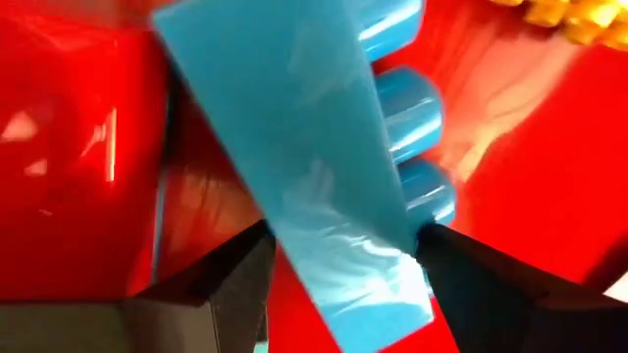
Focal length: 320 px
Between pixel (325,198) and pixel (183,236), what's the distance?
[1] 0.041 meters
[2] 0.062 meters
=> 2
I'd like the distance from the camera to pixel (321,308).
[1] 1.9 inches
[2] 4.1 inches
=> 2
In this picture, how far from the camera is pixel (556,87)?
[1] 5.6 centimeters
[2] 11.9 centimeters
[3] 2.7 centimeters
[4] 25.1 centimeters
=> 2
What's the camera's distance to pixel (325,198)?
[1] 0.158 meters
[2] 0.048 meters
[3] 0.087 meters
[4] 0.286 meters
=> 3
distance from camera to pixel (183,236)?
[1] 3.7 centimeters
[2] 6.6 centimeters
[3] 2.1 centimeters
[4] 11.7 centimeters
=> 4
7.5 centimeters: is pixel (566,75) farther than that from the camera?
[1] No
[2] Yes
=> 2
